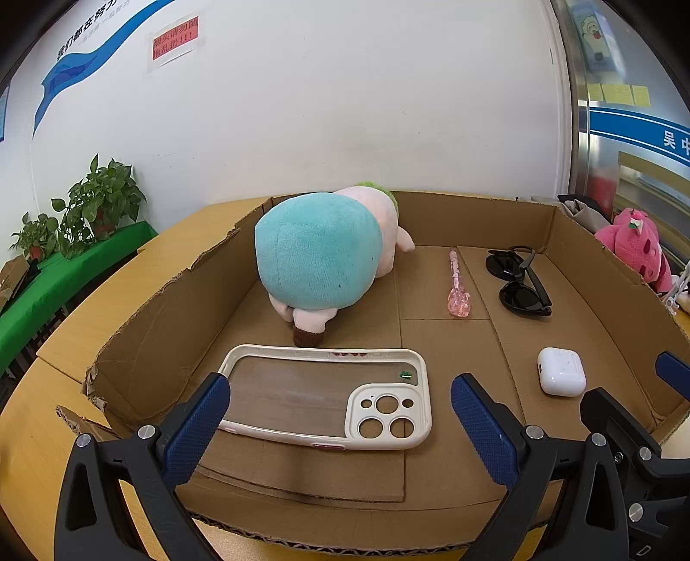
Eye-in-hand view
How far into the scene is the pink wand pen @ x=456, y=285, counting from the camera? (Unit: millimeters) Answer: I'd estimate 271 millimeters.
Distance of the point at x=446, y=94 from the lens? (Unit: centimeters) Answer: Maybe 60.6 centimeters.
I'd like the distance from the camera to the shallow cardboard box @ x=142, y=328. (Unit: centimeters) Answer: The depth is 14.8 centimeters.
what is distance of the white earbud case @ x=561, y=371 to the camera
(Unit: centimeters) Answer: Somewhere near 14.6 centimeters.
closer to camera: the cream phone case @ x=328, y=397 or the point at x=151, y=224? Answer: Pretty sure it's the cream phone case @ x=328, y=397.
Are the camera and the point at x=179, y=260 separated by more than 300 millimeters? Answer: yes
